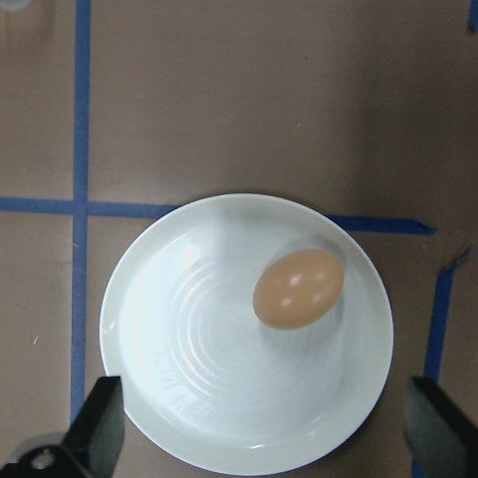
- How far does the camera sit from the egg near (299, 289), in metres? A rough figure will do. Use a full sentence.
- Looking through the camera, the egg near (299, 289) is about 0.28 m away.
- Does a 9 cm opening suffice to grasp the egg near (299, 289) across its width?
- yes
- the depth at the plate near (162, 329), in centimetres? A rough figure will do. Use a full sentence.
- The range from the camera to the plate near (162, 329) is 30 cm.
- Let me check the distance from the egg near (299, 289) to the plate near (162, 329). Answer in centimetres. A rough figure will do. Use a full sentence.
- Taking depth into account, the egg near (299, 289) and the plate near (162, 329) are 9 cm apart.
